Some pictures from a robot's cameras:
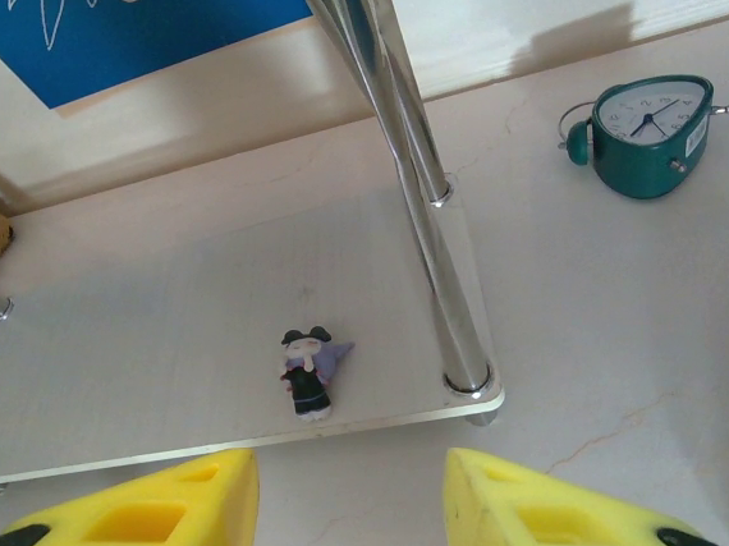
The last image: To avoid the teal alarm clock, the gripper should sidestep left.
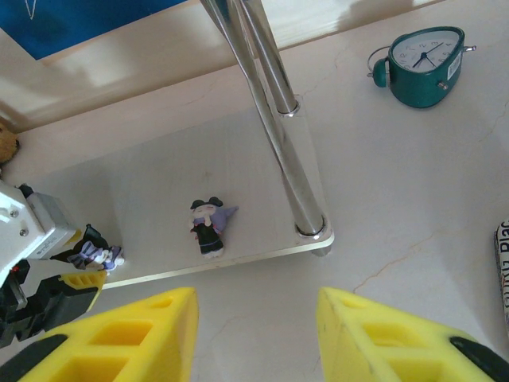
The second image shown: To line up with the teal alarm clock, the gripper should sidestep right.
